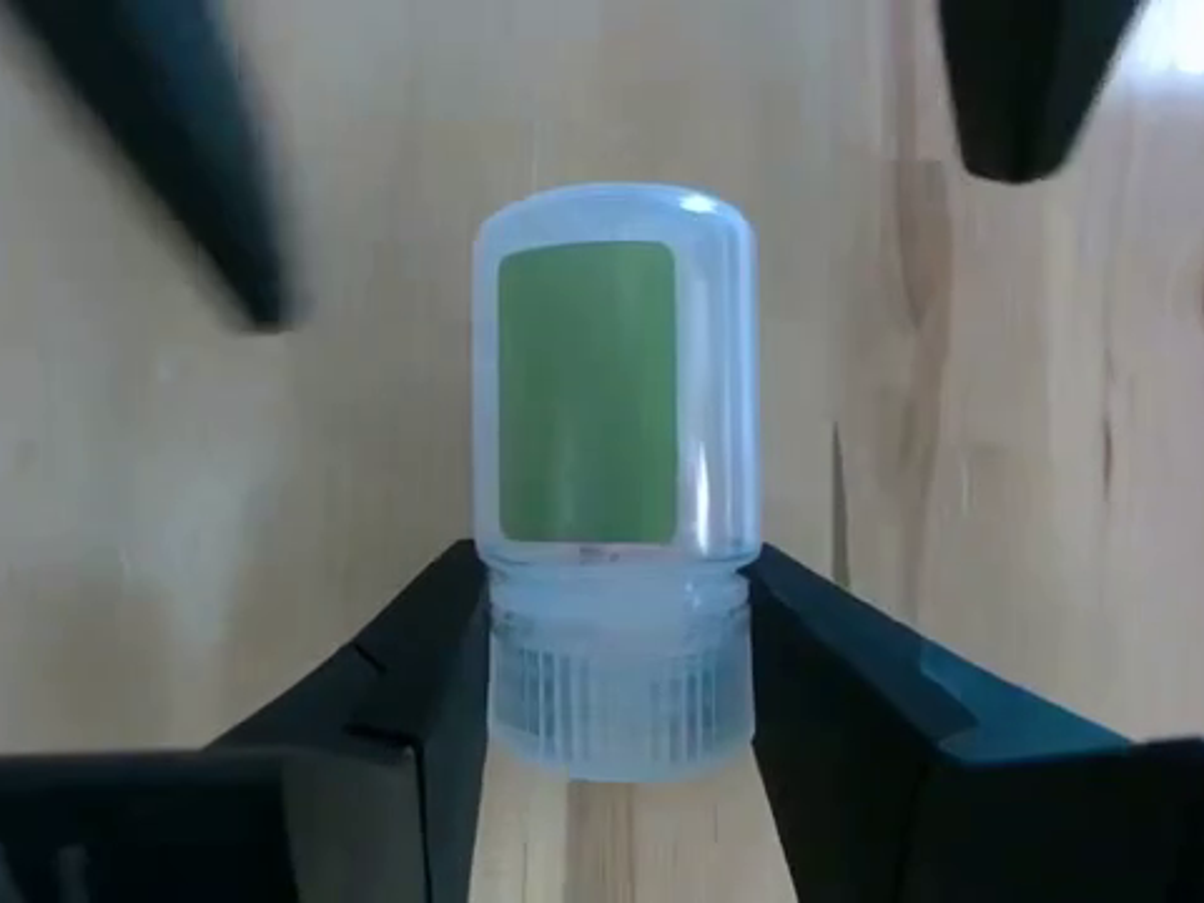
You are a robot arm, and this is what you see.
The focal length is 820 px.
### Jaw opening for the green label?
About 18 mm.

### Quick one: depth of the green label?
About 83 mm from the camera.

### wondering how long the green label is
Roughly 30 mm at its longest.

### Please report the distance between the lens and the white cap.
Roughly 84 mm.

